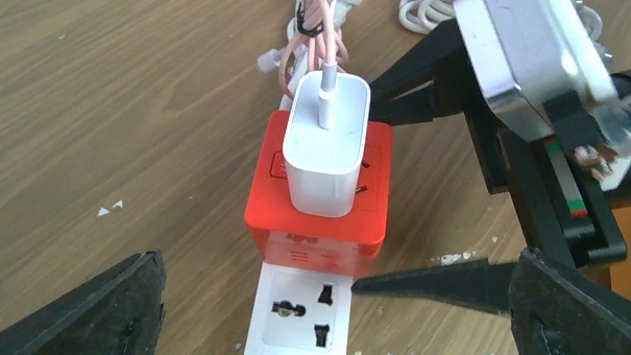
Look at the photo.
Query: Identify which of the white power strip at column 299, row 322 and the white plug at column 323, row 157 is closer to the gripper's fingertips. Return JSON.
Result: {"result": "white plug"}
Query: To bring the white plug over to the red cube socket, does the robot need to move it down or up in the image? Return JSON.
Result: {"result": "down"}
